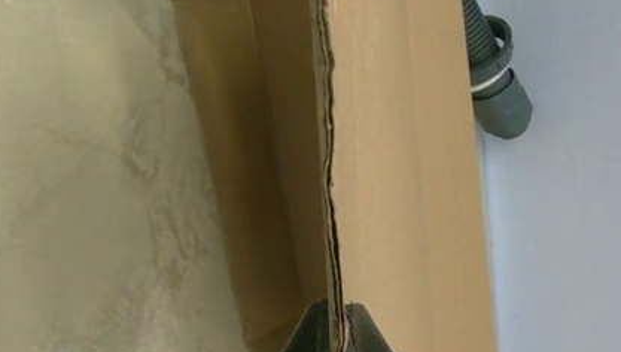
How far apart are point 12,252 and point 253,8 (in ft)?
0.723

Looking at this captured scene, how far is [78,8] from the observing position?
0.399 m

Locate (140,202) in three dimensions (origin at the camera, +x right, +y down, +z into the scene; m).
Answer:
(-0.111, 0.017, 0.433)

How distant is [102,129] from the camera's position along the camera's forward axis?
0.414 metres

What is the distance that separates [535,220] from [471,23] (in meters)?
0.225

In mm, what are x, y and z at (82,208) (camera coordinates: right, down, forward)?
(-141, 20, 410)

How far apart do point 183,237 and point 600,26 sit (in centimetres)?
40.0

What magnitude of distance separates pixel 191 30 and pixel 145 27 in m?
0.031

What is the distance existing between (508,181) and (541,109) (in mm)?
86

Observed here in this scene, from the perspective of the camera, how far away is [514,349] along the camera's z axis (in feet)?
2.317

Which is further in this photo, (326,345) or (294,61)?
(294,61)

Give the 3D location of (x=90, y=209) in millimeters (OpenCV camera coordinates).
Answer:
(-137, 21, 413)

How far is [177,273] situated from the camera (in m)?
0.454

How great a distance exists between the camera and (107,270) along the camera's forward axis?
0.423 meters

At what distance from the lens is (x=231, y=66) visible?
18.02 inches

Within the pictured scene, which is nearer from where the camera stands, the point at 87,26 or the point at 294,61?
the point at 87,26

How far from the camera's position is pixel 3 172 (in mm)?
381

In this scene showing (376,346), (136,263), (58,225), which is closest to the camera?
(376,346)

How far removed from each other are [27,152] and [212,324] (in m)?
0.175

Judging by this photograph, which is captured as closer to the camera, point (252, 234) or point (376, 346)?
point (376, 346)

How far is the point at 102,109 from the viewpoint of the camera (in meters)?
0.413

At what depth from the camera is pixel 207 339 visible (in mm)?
471

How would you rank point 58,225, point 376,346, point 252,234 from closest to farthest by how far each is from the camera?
point 376,346 → point 58,225 → point 252,234
